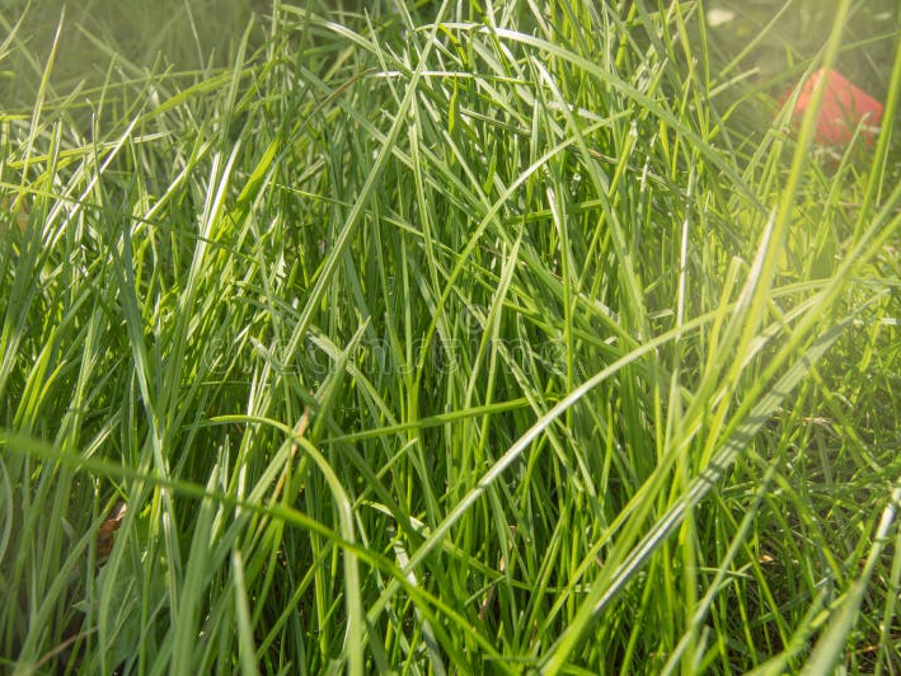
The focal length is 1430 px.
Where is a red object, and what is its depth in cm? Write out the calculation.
Position in the image: (840, 109)
Opposite edges: (788, 94), (878, 130)
Apparent size = √((878 - 788)² + (130 - 94)²) = 97 px
Physical size ≈ 5.5 cm
Depth = focal length × physical size / apparent size = 1430 × 5.5 / 97 = 81.1 cm
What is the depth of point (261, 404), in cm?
55.3
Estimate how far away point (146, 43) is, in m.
0.86
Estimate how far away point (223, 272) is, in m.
0.58
